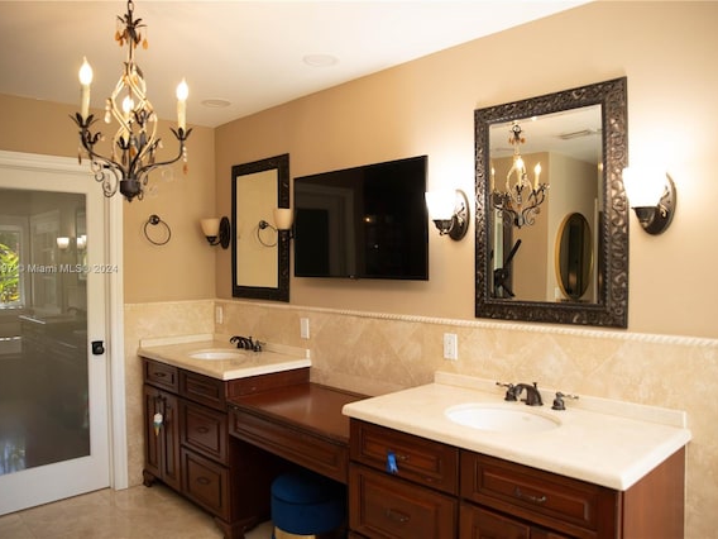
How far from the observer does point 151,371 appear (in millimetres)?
3927

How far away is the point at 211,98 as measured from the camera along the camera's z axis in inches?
143

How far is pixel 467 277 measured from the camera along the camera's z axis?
8.92 feet

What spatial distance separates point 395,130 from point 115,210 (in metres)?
2.09

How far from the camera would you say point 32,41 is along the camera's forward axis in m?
2.72

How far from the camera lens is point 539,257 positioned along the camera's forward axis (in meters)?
2.45

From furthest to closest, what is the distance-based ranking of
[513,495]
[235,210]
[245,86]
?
[235,210]
[245,86]
[513,495]

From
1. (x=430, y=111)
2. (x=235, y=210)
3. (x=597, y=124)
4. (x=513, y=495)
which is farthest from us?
(x=235, y=210)

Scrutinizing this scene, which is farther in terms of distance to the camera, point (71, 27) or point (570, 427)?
point (71, 27)

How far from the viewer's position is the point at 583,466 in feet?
5.44

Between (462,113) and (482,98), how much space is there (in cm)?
12

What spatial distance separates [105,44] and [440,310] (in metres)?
2.07

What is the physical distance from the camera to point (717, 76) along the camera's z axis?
1.97m

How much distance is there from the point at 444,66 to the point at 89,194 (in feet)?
8.36

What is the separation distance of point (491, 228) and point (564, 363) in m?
0.67

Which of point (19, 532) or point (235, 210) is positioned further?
point (235, 210)

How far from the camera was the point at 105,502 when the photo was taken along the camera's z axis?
3723mm

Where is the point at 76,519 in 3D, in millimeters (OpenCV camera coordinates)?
(-1715, 1516, 3483)

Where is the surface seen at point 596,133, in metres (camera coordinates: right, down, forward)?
(0.94, -0.54, 2.26)

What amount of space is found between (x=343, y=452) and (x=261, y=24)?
6.21 ft

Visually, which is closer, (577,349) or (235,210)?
(577,349)

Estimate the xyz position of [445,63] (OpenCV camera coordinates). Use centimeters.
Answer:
(42, -100, 280)

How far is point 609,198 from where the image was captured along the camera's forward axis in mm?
2209
